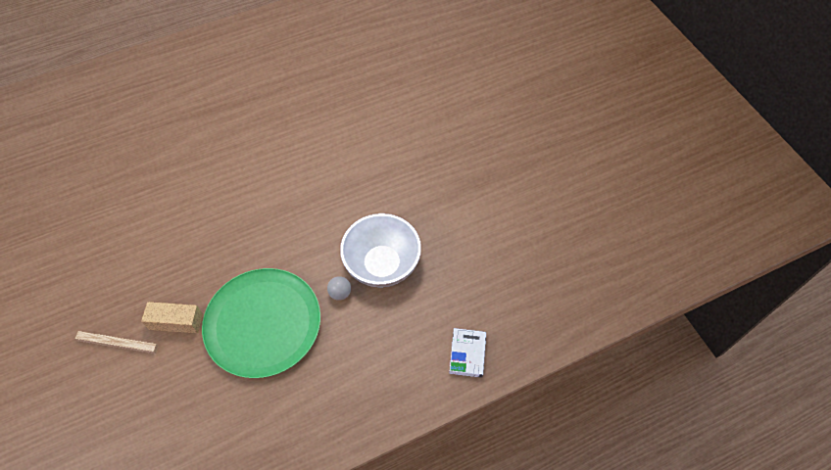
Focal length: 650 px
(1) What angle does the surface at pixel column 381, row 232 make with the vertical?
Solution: ~46 degrees
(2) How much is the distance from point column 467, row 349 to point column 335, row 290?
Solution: ~21.9 cm
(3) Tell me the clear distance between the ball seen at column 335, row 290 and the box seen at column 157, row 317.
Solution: ~19.5 cm
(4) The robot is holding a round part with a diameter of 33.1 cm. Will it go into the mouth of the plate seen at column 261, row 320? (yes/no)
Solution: no
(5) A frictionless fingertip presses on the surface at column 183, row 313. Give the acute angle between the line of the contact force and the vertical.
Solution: ~0 degrees
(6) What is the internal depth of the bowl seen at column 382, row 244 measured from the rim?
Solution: ~4.4 cm
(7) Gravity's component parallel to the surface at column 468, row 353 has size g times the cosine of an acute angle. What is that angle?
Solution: ~90 degrees
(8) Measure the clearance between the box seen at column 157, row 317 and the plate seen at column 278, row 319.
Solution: ~0.7 cm
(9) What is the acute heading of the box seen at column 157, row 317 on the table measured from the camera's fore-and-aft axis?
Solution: ~85 degrees
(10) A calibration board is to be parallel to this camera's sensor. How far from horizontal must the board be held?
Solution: ~30 degrees
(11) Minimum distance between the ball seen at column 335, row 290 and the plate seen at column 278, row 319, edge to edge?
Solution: ~1.9 cm
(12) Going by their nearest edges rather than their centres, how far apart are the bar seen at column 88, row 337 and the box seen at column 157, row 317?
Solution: ~2.3 cm
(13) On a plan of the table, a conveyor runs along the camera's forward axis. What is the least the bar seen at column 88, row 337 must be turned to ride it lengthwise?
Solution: ~80 degrees
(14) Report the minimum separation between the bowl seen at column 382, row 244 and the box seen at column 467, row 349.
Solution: ~10.6 cm
